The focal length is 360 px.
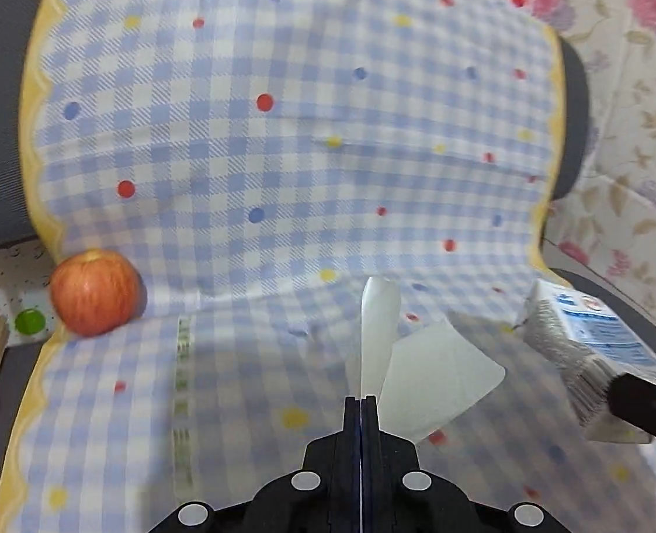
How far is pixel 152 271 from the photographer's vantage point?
11.91 inches

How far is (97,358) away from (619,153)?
802 millimetres

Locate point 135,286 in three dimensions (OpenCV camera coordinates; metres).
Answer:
(-0.167, 0.012, 0.281)

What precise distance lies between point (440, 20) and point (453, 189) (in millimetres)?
191

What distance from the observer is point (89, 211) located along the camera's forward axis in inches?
9.87

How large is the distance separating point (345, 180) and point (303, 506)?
11.69 inches

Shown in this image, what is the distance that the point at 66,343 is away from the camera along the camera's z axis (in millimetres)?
241

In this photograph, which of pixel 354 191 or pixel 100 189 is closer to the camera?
pixel 100 189

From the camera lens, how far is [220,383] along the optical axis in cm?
21.2

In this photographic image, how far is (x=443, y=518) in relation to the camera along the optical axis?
0.182ft

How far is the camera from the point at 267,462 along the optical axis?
0.16 m

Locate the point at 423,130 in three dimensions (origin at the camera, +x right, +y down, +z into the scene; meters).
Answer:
(0.091, -0.137, 0.330)

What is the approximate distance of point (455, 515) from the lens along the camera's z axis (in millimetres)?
56

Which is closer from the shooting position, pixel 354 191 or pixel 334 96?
pixel 334 96

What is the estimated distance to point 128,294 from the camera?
0.882 ft

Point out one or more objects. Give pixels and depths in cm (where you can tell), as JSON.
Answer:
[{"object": "checked cloth", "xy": [267, 168], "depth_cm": 29.2}, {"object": "white paper scrap", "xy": [428, 378]}, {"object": "apple", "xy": [95, 302], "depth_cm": 24.0}]

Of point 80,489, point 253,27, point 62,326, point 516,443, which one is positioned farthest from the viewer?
point 62,326

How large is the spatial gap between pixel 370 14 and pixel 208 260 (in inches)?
10.55
